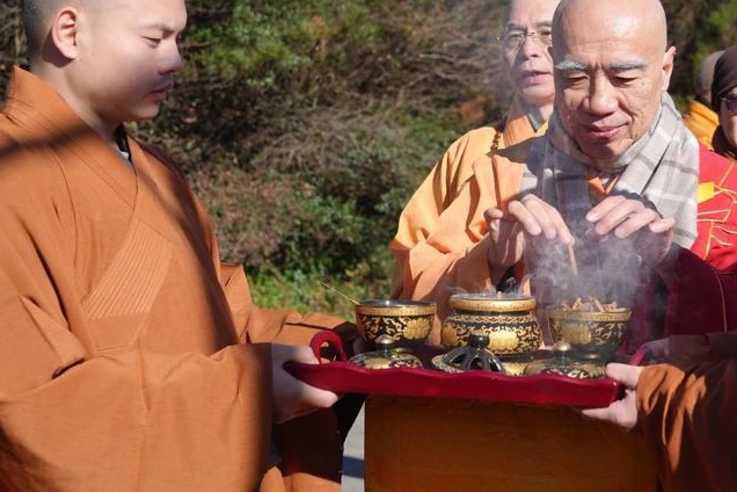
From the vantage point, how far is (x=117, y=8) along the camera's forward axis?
9.83 ft

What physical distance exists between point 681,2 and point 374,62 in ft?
23.7

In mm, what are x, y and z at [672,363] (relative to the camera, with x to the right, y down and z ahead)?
(632, 246, 2616)

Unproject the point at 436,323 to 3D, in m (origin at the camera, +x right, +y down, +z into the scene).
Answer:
(0.18, 0.20, 3.40)

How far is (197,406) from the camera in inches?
109

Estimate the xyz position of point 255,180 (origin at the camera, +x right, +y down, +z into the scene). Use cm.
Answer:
(-122, -72, 1395)

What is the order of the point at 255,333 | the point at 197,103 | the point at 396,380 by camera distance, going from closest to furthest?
1. the point at 396,380
2. the point at 255,333
3. the point at 197,103

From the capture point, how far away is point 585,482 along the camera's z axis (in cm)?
283

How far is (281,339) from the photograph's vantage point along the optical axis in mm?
3408

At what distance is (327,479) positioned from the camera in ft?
10.7

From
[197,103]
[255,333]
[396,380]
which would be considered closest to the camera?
[396,380]

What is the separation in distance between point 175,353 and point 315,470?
21.6 inches

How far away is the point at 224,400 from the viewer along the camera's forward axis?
2805mm

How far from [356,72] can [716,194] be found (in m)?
11.5

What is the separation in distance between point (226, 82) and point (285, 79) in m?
0.82

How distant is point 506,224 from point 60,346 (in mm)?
1131

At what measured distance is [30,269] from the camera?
276 cm

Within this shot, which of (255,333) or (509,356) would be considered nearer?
(509,356)

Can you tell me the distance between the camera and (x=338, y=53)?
1412cm

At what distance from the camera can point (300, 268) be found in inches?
567

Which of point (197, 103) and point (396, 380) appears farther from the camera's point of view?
point (197, 103)

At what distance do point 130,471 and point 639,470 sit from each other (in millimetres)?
1092

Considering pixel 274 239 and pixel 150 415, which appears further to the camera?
pixel 274 239
